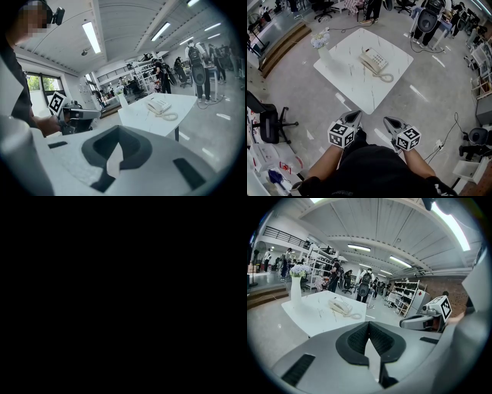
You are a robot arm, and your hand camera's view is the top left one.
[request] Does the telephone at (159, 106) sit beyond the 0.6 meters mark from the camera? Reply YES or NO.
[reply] NO.
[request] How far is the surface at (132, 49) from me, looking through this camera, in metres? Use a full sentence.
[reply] The scene depth at the surface at (132, 49) is 2.73 meters.
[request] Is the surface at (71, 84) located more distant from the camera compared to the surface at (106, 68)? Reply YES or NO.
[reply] NO.
